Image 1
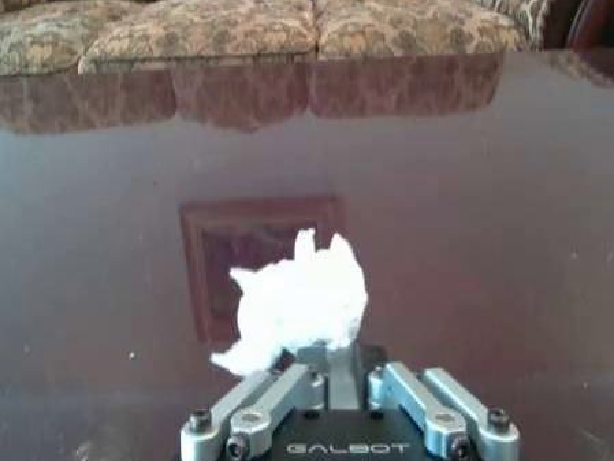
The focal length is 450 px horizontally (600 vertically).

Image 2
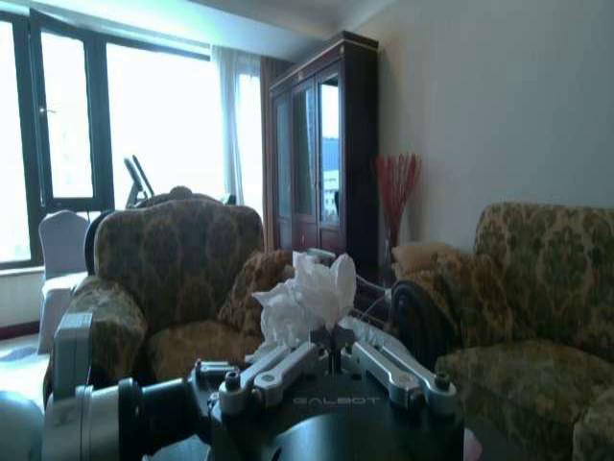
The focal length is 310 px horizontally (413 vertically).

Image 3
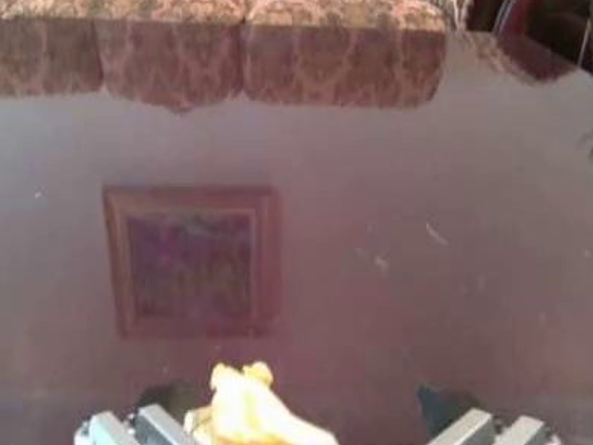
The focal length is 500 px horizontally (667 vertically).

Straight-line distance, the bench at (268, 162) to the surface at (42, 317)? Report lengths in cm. approx. 22.7cm
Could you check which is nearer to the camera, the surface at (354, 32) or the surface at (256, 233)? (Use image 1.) the surface at (256, 233)
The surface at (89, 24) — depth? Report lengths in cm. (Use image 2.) approx. 337.7cm
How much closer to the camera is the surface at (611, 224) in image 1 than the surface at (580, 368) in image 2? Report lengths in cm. 97.3cm
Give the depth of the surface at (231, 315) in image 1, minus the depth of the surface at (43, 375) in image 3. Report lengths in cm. 4.4cm
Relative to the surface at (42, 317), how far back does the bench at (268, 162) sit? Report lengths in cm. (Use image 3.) approx. 17.1cm
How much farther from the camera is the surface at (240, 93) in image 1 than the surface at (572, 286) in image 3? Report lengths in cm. 29.9cm
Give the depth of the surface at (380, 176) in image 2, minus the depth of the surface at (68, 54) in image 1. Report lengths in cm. 169.7cm
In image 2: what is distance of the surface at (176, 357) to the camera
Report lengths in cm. approx. 144.9cm
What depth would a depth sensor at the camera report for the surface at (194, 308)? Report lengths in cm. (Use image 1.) approx. 30.4cm
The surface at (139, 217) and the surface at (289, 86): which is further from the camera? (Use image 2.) the surface at (289, 86)
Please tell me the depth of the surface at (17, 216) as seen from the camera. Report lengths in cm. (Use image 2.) approx. 327.5cm
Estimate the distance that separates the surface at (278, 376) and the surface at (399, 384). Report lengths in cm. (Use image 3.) approx. 6.3cm
